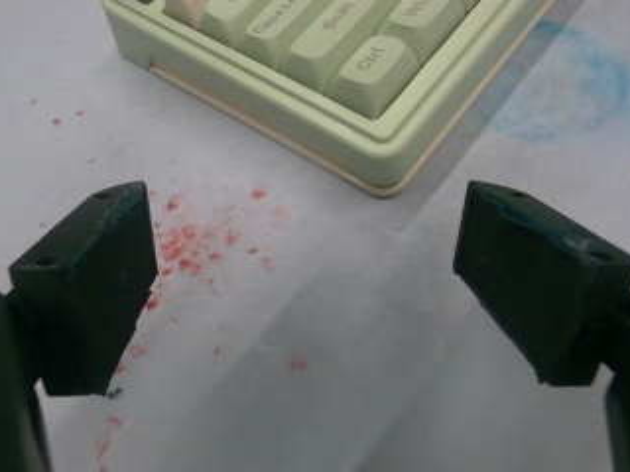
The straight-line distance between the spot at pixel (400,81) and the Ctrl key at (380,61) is 0.8cm.
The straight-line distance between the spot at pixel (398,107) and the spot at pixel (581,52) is 7.0cm.
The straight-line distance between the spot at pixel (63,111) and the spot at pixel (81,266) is 14.9cm.
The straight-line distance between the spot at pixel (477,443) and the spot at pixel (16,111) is 22.7cm.
